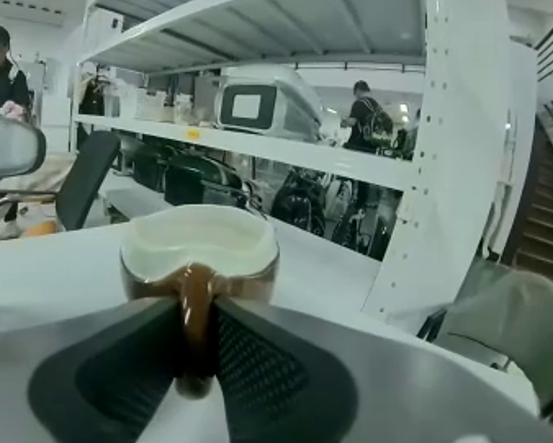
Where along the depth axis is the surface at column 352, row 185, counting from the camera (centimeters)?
248.4 centimeters from the camera.
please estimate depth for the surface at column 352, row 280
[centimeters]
It's roughly 85.9 centimeters from the lens.
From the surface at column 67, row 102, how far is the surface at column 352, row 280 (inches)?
Estimated: 183.0 inches.
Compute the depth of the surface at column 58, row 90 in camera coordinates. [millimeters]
Maybe 2685 millimeters.
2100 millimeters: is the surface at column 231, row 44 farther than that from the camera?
no
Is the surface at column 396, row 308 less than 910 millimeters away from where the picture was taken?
yes
